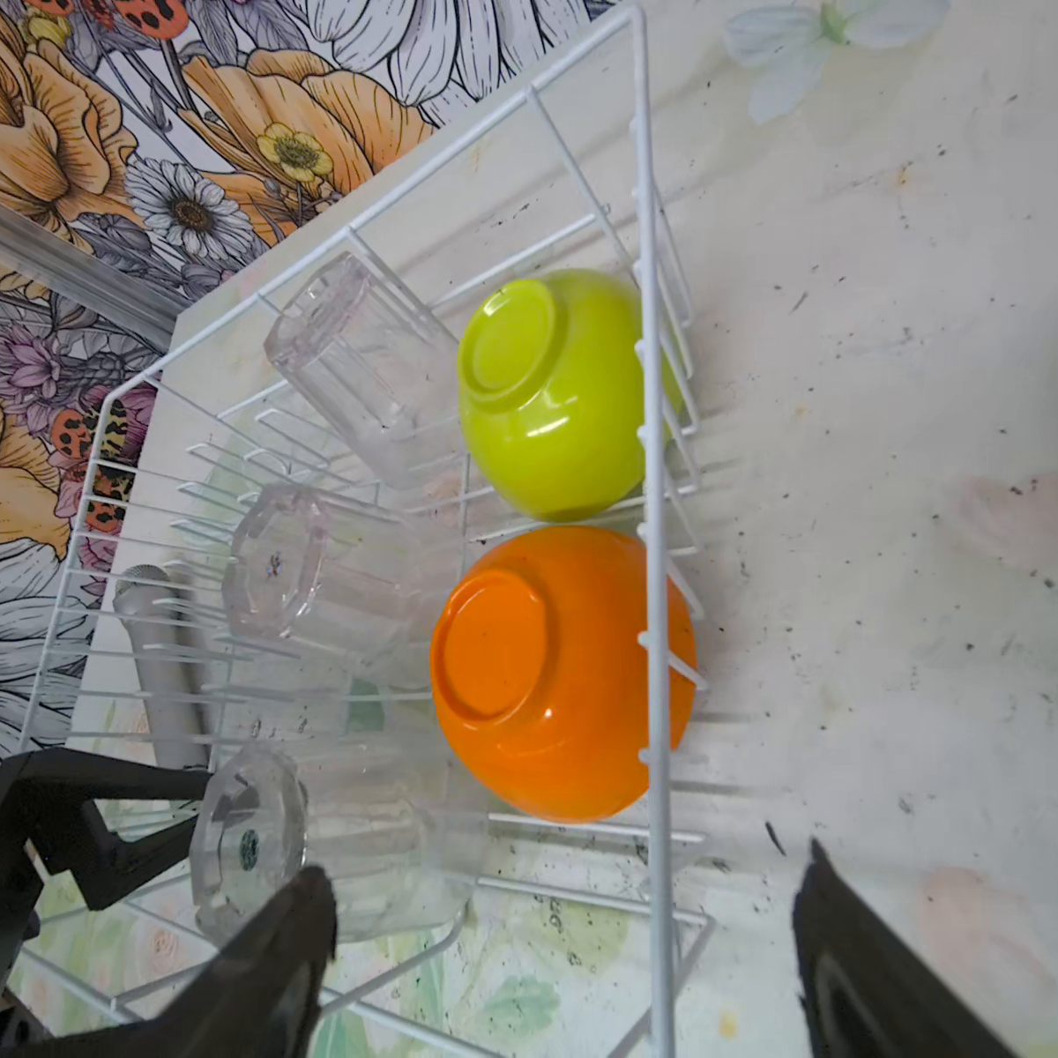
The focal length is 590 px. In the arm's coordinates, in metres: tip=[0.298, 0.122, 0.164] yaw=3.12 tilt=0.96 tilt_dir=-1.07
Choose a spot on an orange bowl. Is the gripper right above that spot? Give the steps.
Orange bowl: at (539, 663)
Where the gripper would land: (800, 829)
Gap right in the image: about -0.060 m
Gap up in the image: about 0.051 m
Image right, in the arm's axes = (cos(yaw), sin(yaw)) = (cos(3.12), sin(3.12)) = (-1.000, 0.022)
Image up, in the arm's axes = (-sin(yaw), cos(yaw)) = (-0.022, -1.000)
Move = gap right * image right + gap up * image up = -0.060 * (-1.000, 0.022) + 0.051 * (-0.022, -1.000) = (0.059, -0.052) m
New position = tip + move = (0.298, 0.122) + (0.059, -0.052) = (0.357, 0.070) m
Distance to move = sqrt(0.059^2 + (-0.052)^2) = 0.079 m
Lined up (within 0.02 m)? 0.079 >= 0.02, so no
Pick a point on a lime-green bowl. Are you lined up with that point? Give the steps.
Lime-green bowl: at (551, 376)
Where the gripper would land: (800, 829)
Gap right in the image: about -0.056 m
Gap up in the image: about 0.157 m
Image right, in the arm's axes = (cos(yaw), sin(yaw)) = (cos(3.12), sin(3.12)) = (-1.000, 0.022)
Image up, in the arm's axes = (-sin(yaw), cos(yaw)) = (-0.022, -1.000)
Move = gap right * image right + gap up * image up = -0.056 * (-1.000, 0.022) + 0.157 * (-0.022, -1.000) = (0.053, -0.158) m
New position = tip + move = (0.298, 0.122) + (0.053, -0.158) = (0.351, -0.036) m
Distance to move = sqrt(0.053^2 + (-0.158)^2) = 0.167 m
Lined up (within 0.02 m)? 0.167 >= 0.02, so no
